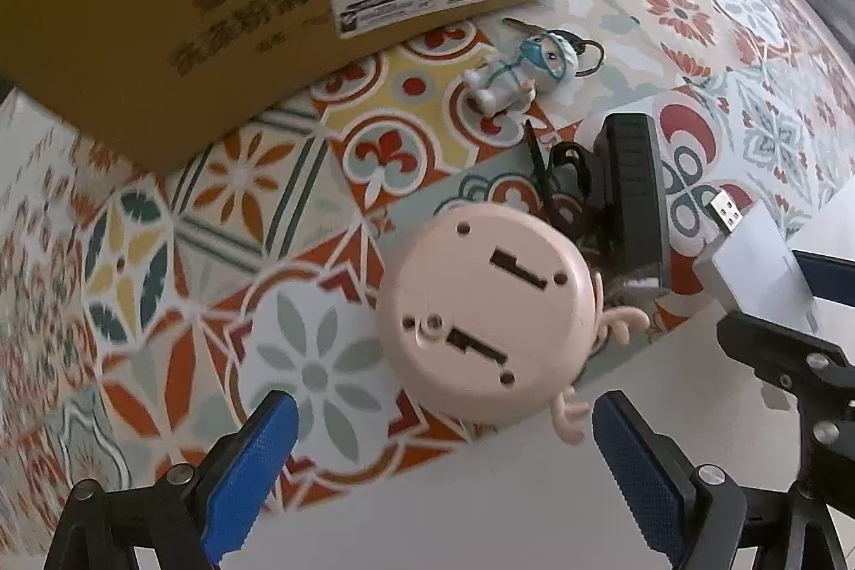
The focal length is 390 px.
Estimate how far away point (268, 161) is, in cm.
15.6
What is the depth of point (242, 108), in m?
0.145
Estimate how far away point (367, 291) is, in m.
0.146
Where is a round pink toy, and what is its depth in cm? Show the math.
Location: (489, 312)
Edge pixels: (393, 261), (580, 371)
Size in the image = √((580 − 393)² + (371 − 261)²) = 217 px
True size ≈ 6.5 cm
Depth = focal length × true size / size in the image = 390 × 6.5 / 217 = 11.7 cm
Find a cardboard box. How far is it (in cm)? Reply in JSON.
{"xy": [163, 55], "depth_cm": 9.3}
